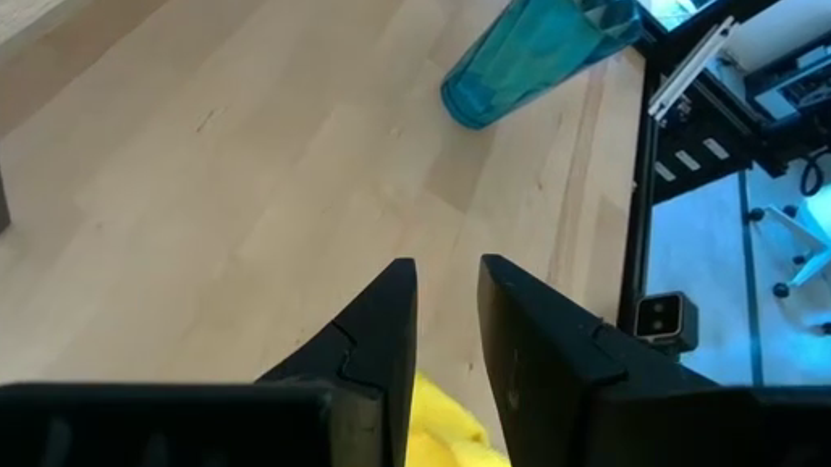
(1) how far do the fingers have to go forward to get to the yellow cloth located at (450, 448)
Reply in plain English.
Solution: That'd be 153 mm.
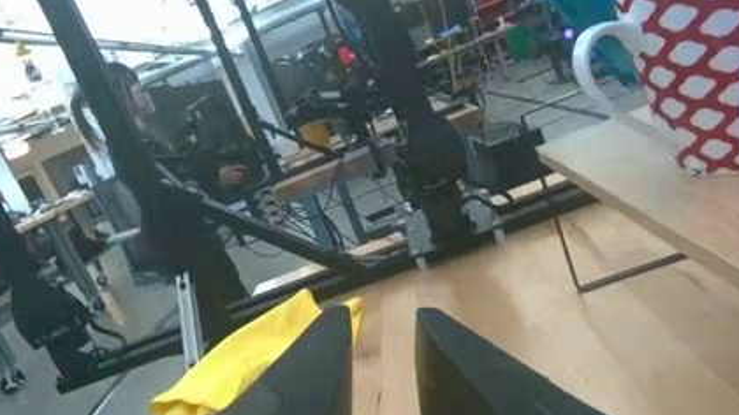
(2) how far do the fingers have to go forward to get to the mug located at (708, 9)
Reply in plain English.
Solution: That'd be 196 mm.
